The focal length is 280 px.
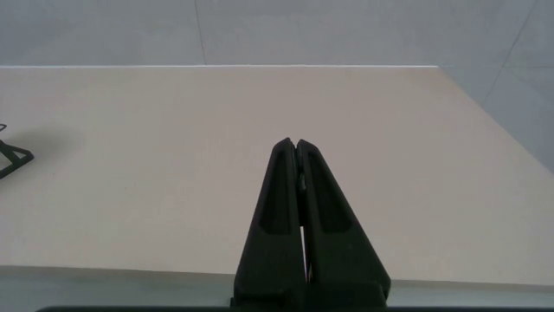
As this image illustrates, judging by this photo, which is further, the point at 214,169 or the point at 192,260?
the point at 214,169

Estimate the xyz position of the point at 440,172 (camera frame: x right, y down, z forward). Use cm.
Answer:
(25.9, 2.4, 43.9)

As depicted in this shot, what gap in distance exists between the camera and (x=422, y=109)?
1.885 ft

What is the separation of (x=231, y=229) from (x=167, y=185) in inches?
5.06

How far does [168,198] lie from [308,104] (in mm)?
332

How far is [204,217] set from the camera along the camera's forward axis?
37.7 cm

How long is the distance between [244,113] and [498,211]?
0.44 m

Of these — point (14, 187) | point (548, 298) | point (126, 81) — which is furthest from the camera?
point (126, 81)

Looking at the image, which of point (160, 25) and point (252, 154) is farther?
point (160, 25)

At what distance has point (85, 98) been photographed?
0.61 m

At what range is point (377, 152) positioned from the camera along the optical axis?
1.548 feet

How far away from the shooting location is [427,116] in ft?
1.82

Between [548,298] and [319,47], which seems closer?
[548,298]

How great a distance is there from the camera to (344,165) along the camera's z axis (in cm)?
44.8

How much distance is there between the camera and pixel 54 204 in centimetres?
39.6

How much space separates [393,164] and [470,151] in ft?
0.48

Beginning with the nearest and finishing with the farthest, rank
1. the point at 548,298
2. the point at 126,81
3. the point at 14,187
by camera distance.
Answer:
1. the point at 548,298
2. the point at 14,187
3. the point at 126,81

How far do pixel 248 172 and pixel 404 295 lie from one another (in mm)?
259

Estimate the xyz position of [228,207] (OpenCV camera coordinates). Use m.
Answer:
(-0.063, 0.070, 0.390)

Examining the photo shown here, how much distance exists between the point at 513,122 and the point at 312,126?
73.0cm

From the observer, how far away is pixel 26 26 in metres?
0.71

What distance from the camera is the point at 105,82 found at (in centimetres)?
66.5

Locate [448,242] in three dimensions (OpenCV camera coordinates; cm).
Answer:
(21.6, 10.6, 34.8)
